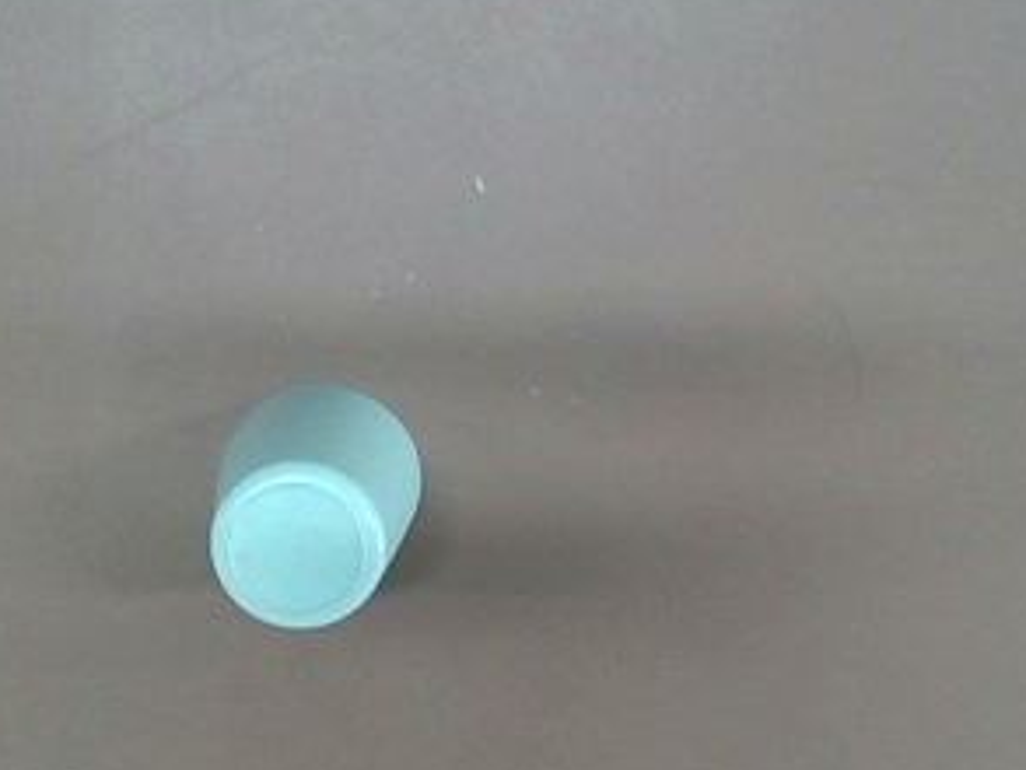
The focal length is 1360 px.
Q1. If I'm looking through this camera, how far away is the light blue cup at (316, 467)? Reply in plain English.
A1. Estimated at 430mm.

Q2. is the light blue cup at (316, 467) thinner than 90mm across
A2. Yes

